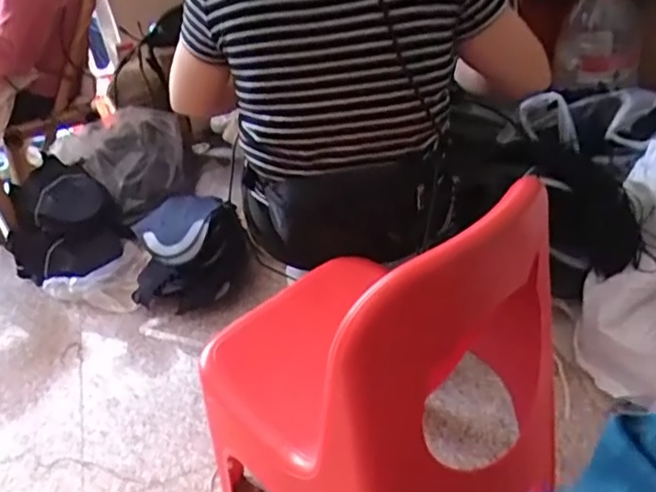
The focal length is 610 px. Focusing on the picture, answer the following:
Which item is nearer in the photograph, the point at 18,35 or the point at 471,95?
the point at 471,95

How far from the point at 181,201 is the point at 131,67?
2.498 feet

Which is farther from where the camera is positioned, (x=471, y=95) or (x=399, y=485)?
(x=471, y=95)

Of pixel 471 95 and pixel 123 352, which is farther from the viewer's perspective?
pixel 123 352

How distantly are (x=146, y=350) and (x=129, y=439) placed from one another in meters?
0.247

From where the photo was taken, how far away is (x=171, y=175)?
176.7 centimetres

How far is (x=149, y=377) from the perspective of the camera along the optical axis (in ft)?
4.117

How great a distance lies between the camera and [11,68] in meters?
1.736

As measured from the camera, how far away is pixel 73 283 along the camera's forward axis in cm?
150.9

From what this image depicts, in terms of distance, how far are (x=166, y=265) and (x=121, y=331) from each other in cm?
18.9

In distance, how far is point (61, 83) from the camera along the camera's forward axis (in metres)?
1.885

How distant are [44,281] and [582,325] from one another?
1277 millimetres

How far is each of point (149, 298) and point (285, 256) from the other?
18.61 inches

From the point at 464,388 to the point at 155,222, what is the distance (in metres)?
0.801

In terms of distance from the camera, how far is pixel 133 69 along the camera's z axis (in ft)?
6.476

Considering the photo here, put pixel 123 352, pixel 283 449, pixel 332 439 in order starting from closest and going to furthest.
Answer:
1. pixel 332 439
2. pixel 283 449
3. pixel 123 352

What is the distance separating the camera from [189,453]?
3.531 feet

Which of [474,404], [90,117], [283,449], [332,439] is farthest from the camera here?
[90,117]

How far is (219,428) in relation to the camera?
2.574 feet

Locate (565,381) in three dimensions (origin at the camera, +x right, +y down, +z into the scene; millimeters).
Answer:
(404, 232, 1054)

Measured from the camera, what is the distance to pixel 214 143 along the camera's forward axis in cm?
247.5

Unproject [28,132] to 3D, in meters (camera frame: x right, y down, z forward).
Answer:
(-0.909, -0.344, 1.825)

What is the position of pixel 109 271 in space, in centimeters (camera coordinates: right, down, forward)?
(-58.4, 6.8, 161.2)
